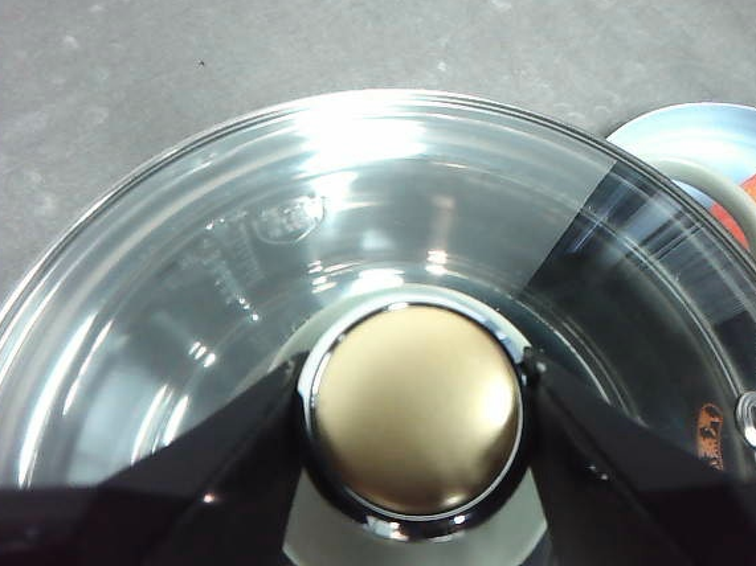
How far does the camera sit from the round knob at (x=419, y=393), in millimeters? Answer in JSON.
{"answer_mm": 108}
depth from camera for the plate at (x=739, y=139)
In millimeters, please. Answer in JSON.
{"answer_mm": 375}
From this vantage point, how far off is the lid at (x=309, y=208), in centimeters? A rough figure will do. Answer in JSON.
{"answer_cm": 21}
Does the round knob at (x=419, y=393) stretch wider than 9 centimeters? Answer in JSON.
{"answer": false}
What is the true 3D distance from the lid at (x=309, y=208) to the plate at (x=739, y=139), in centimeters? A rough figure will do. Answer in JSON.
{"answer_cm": 29}
